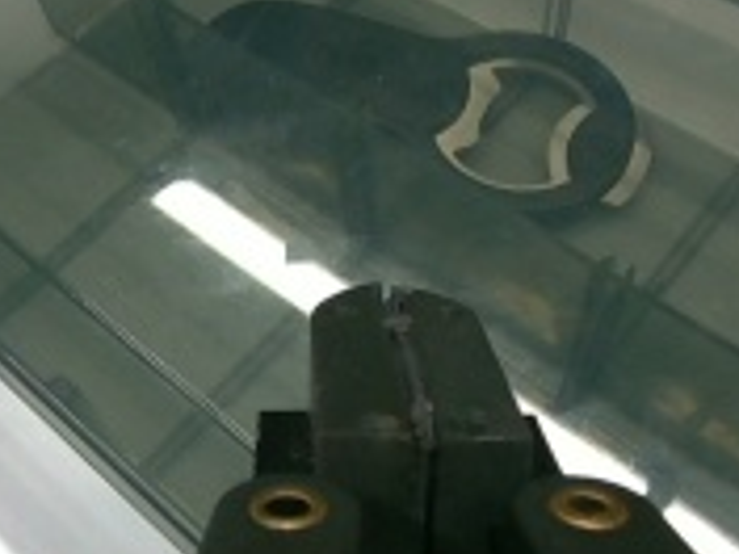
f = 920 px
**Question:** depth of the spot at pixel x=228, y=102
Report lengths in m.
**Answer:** 0.176 m

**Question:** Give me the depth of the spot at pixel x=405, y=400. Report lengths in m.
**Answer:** 0.084 m

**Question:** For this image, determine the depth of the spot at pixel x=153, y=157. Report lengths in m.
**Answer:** 0.196 m

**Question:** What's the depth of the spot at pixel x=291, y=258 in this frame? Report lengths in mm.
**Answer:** 182 mm

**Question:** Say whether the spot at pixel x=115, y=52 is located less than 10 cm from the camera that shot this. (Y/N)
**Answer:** N

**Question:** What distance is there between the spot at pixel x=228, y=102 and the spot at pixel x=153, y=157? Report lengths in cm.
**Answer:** 2.9 cm

